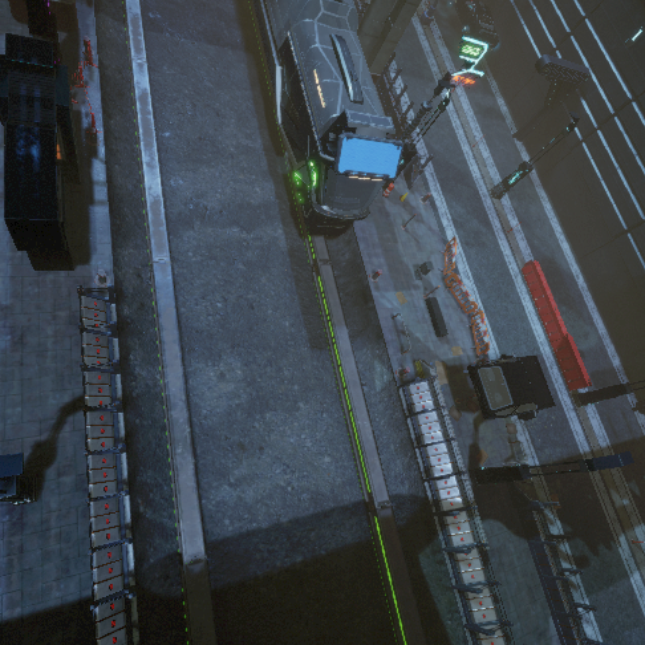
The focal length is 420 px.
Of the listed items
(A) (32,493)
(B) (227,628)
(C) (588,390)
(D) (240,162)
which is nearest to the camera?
(A) (32,493)

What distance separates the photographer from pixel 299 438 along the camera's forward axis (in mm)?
15740

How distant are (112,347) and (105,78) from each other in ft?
39.5

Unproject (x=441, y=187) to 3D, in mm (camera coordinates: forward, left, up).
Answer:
(23052, -6336, 7190)

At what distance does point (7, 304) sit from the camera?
12685 millimetres

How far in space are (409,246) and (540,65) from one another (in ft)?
41.0

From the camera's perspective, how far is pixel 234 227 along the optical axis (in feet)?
59.8

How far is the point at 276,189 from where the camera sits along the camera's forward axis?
20.0 meters

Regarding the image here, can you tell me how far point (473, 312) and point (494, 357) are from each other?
232cm

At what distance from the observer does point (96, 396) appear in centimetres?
1211

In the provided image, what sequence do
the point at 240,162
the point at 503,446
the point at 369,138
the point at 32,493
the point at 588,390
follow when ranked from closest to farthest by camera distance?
the point at 32,493 → the point at 369,138 → the point at 503,446 → the point at 240,162 → the point at 588,390

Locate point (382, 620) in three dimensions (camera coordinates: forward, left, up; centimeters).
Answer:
(1439, -206, -1028)

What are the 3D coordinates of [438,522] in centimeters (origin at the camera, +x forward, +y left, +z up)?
(1540, -423, -732)

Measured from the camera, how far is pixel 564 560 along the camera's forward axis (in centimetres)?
1694

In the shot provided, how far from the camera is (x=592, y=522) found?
1825cm

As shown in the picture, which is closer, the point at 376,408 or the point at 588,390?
the point at 376,408

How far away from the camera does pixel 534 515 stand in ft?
53.5

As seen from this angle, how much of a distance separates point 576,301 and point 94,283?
2380 centimetres

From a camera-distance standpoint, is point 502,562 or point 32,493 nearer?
point 32,493

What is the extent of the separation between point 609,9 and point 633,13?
1.47 meters

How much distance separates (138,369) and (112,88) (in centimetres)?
1239

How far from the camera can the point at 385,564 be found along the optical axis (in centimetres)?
1496

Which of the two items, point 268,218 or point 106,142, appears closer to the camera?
point 106,142
